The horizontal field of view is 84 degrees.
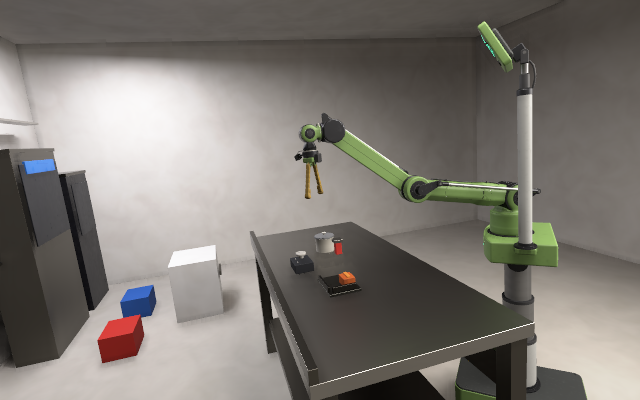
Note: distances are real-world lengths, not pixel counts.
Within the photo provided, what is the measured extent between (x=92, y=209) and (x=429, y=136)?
15.084ft

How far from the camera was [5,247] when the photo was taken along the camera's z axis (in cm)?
266.8

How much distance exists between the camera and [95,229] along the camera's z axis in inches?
161.10

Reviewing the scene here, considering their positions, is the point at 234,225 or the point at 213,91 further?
the point at 234,225

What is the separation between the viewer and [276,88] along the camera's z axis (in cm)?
464.3

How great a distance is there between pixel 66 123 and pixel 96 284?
1.859m

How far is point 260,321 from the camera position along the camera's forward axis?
318.7 cm

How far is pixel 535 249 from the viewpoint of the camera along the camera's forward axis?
148.8cm

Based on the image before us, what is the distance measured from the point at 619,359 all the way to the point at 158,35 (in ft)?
16.401

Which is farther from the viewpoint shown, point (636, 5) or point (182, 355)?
point (636, 5)

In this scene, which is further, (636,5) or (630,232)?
(630,232)

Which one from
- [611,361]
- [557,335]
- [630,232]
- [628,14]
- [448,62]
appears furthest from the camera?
[448,62]

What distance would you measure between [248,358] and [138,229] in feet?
8.525

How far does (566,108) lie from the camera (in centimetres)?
415.9

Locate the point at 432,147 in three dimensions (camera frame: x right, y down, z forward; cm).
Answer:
(172.7, -80.6, 543.4)

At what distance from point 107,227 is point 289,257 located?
3273 millimetres

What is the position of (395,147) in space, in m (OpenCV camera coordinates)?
(1.121, -0.780, 5.256)

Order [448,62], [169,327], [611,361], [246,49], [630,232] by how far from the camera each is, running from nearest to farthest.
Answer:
[611,361], [169,327], [630,232], [246,49], [448,62]

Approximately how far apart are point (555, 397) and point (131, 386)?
258.5cm

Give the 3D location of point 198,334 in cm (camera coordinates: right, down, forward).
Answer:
(-105.1, 116.3, 306.2)

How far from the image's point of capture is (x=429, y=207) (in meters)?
5.576

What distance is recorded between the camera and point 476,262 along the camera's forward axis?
4.076 m

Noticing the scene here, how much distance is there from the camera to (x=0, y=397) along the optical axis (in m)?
2.470
